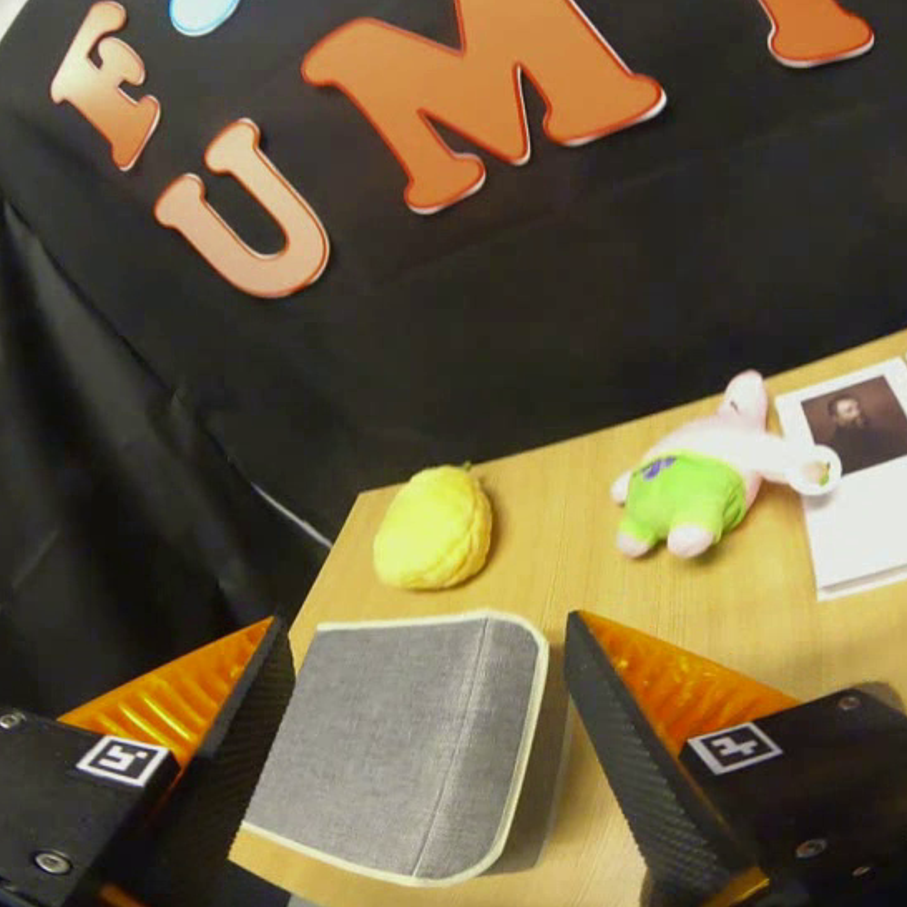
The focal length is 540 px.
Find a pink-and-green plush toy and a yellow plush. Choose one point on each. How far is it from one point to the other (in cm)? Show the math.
Pink-and-green plush toy: at (701, 475), depth ≈ 44.1 cm
Yellow plush: at (434, 529), depth ≈ 61.4 cm
Offset across the image ≈ 25.5 cm
Depth offset = 61.4 − 44.1 = 17.3 cm
Distance = √(offset across the image² + depth offset²) = √(25.5² + 17.3²) = 30.8 cm
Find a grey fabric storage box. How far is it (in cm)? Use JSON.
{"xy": [402, 746], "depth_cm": 30.2}
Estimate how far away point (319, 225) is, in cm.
77.1
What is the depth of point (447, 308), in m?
0.801
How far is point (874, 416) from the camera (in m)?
0.429
